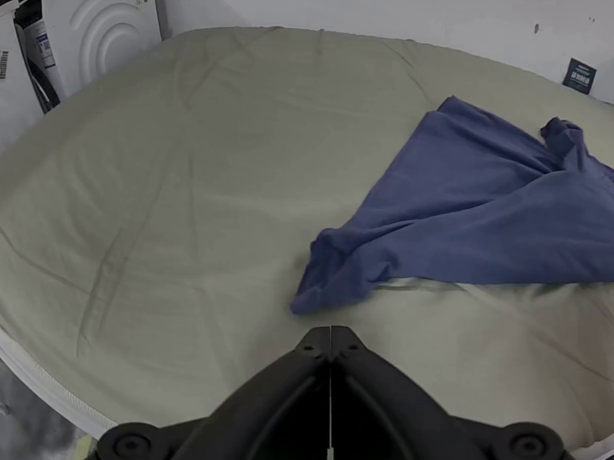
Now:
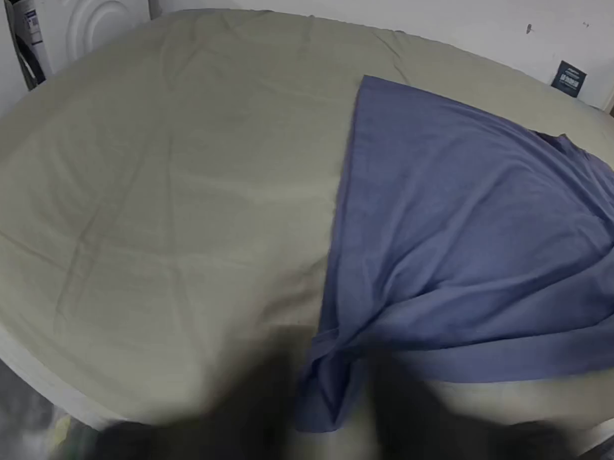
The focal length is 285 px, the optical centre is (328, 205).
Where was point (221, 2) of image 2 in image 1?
[230, 20]
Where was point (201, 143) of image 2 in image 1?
[221, 161]
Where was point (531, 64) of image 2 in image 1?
[541, 64]
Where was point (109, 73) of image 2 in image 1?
[123, 95]
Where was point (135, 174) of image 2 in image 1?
[155, 194]
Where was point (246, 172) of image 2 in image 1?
[269, 189]
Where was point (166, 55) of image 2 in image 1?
[180, 75]
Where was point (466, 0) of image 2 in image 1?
[473, 4]
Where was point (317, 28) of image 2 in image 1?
[327, 42]
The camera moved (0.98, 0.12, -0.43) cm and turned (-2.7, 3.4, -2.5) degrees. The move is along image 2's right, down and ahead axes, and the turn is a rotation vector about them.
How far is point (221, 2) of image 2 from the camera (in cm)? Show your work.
Match in image 1: (230, 20)
Lens distortion: too large to triangulate
Estimated depth ≈ 99.4 cm
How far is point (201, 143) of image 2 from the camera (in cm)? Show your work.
Match in image 1: (221, 161)
Lens distortion: too large to triangulate
Estimated depth ≈ 33.7 cm
